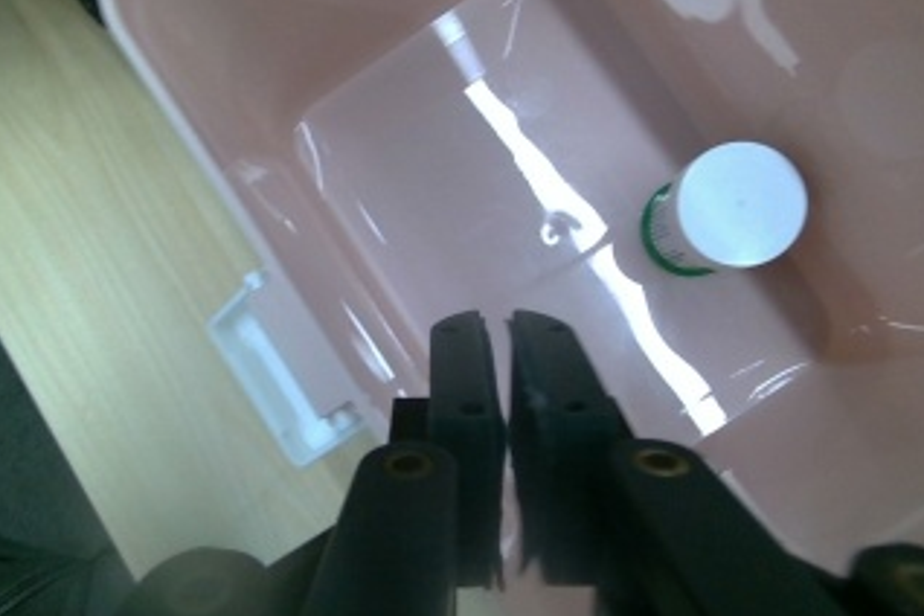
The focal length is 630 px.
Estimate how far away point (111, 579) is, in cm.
39.3
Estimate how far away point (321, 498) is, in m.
0.268
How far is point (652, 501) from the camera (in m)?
0.063
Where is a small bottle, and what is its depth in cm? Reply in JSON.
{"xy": [724, 216], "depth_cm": 19.8}
